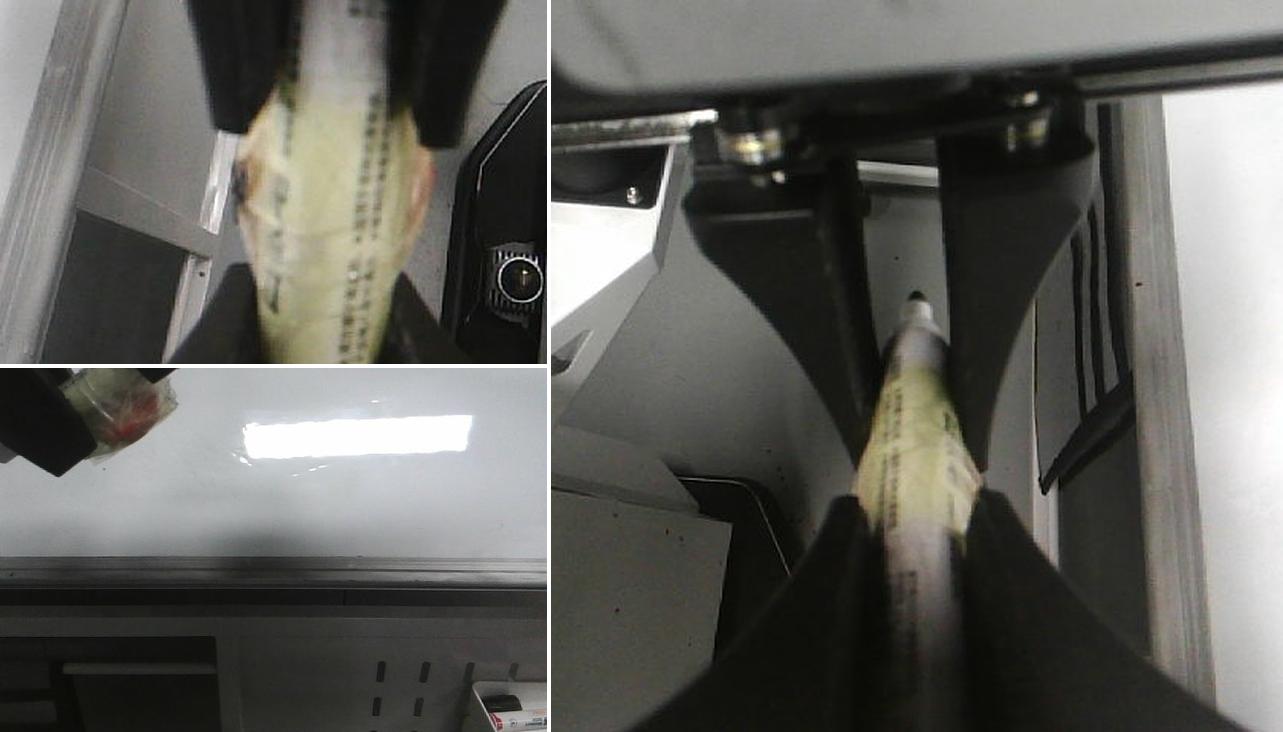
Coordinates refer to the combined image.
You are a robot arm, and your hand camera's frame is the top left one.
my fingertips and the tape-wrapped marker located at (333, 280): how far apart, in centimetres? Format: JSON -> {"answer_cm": 2.8}
